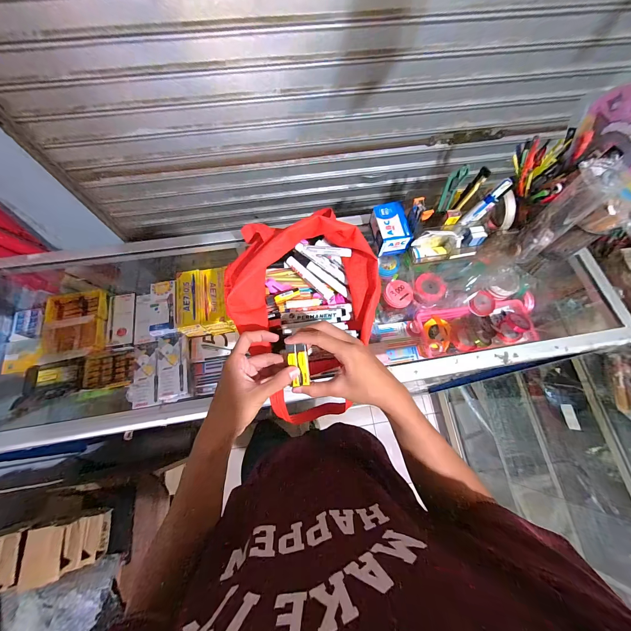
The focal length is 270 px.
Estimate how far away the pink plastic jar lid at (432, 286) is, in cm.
66.6
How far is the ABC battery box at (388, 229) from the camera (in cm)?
55.6
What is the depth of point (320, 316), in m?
0.449
